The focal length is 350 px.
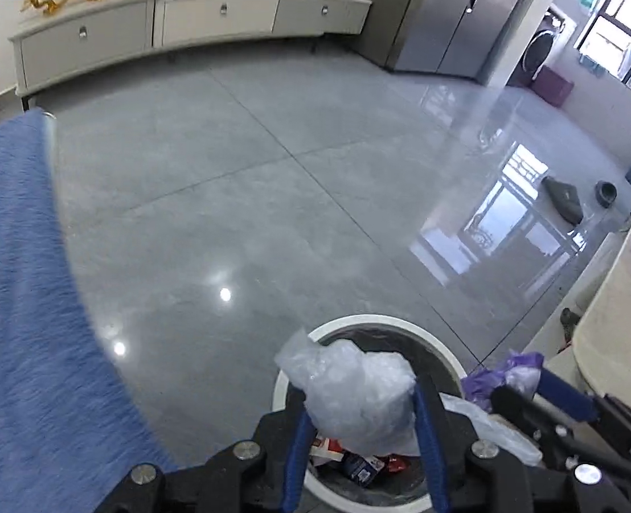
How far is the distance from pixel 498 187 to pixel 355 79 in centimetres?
88.4

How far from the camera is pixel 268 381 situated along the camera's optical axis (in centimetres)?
61.0

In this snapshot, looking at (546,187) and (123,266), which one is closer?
(123,266)

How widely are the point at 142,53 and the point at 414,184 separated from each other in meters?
1.29

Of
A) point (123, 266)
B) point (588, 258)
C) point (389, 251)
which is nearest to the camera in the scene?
point (123, 266)

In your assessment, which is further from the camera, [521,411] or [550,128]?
[550,128]

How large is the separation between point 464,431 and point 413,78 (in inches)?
83.67

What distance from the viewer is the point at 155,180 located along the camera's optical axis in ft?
2.94

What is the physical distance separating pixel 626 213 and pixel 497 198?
137.2 cm

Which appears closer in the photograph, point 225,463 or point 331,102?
point 225,463

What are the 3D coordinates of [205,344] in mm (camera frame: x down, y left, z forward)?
(163, 214, 633)

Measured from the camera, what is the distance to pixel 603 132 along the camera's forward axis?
2.46 metres

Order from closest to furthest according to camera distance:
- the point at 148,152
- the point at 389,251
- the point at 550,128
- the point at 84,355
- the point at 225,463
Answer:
the point at 225,463 < the point at 84,355 < the point at 389,251 < the point at 148,152 < the point at 550,128

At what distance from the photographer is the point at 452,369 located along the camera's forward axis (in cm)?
40.0

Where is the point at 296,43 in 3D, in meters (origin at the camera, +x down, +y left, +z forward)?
(-1.274, 0.155, 1.817)

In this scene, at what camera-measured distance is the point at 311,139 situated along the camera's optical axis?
114.6cm

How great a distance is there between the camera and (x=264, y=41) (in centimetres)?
174.4

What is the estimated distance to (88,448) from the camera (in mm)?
116

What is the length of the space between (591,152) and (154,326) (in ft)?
10.30

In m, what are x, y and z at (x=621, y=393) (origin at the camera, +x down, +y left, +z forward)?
(0.139, -0.322, 0.244)

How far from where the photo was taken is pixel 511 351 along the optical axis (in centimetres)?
74.7

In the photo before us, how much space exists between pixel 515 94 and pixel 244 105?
2373 mm

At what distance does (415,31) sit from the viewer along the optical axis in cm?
157.4
